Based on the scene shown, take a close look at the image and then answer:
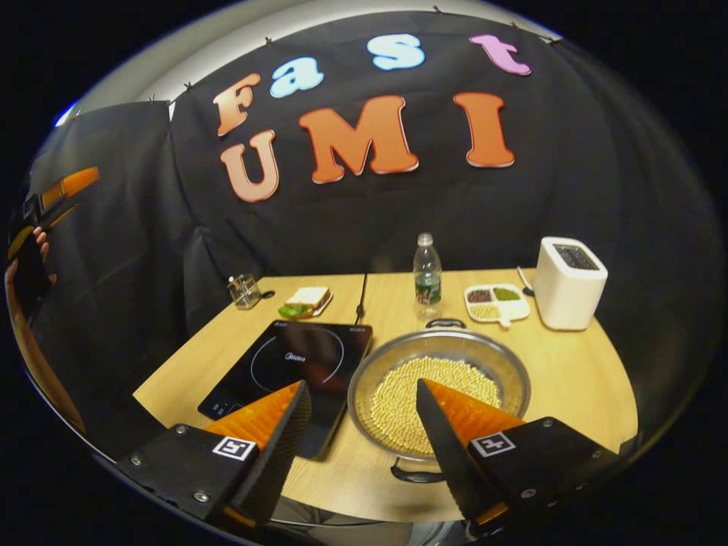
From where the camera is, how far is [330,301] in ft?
2.308

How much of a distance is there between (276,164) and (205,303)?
0.800 meters

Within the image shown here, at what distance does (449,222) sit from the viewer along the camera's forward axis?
760 millimetres

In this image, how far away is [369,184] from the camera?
76.2 centimetres

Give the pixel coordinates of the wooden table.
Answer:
(578, 395)

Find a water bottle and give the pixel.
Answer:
(427, 274)

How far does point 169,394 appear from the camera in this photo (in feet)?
1.325

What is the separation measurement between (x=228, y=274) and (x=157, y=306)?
0.403m

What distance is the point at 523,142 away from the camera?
1.876ft

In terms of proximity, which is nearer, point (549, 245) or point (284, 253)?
point (549, 245)

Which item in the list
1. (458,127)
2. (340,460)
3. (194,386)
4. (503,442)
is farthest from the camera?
(458,127)

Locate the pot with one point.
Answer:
(400,400)

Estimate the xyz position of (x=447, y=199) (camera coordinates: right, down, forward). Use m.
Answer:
(0.263, -0.265, 0.728)

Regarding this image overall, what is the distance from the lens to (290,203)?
0.836 m

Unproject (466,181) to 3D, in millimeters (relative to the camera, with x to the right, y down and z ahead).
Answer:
(320, -329, 689)

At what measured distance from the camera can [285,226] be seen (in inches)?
34.49

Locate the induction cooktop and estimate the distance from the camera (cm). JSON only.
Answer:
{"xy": [290, 364], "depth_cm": 41.2}

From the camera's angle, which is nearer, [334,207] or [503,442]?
[503,442]

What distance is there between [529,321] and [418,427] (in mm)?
377

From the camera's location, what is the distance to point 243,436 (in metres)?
0.071

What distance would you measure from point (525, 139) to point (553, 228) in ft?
1.171
